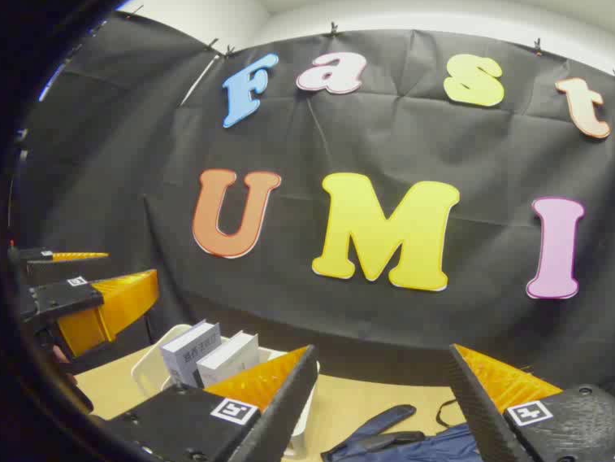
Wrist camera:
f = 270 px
How much further from the lens than pixel (456,175) is pixel (214,174)? 28.2 cm
does the wooden table at (352,406) exceed 30 cm in distance from the camera Yes
I want to know how far pixel (447,331) is from the camera. 55.8 cm
